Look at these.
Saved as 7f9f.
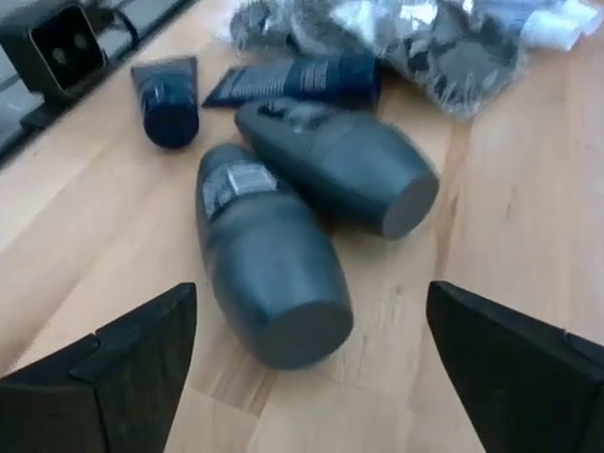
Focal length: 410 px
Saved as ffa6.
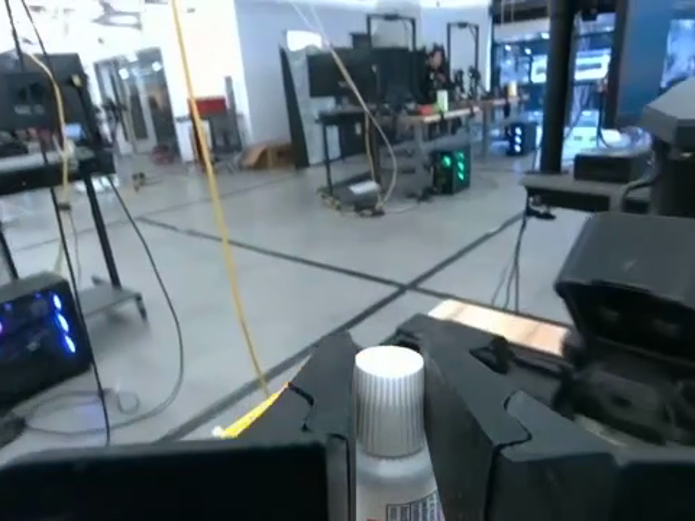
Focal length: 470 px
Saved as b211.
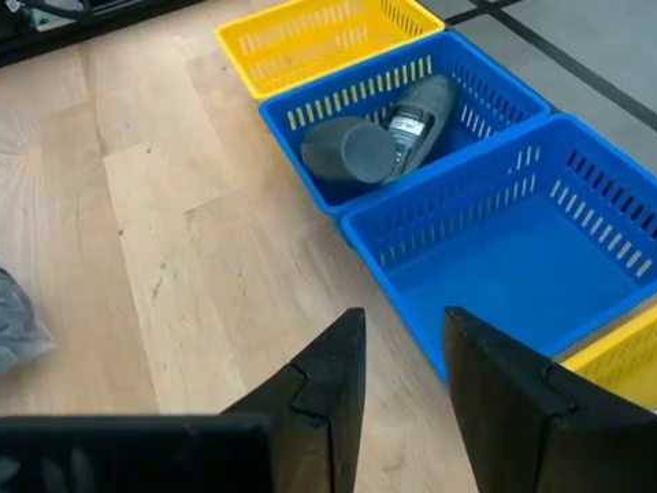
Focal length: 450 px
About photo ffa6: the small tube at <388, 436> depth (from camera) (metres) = 0.09
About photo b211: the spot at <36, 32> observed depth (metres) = 0.48
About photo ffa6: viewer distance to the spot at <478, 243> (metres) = 3.63
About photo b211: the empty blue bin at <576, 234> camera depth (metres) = 0.27
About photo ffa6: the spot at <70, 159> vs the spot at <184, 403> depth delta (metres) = 0.49
